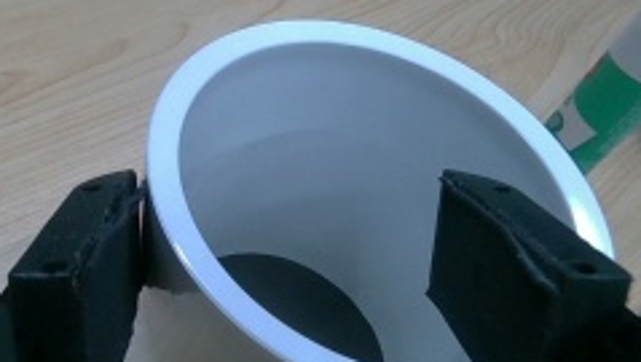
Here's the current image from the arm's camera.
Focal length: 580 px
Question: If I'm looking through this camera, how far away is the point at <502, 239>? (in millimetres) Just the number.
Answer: 85

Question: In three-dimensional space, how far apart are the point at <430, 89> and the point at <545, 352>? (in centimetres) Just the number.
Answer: 6.8

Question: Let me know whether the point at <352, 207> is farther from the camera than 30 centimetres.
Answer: No.

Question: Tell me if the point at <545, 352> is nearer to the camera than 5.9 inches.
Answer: Yes.

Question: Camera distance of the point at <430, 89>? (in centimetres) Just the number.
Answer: 12.9

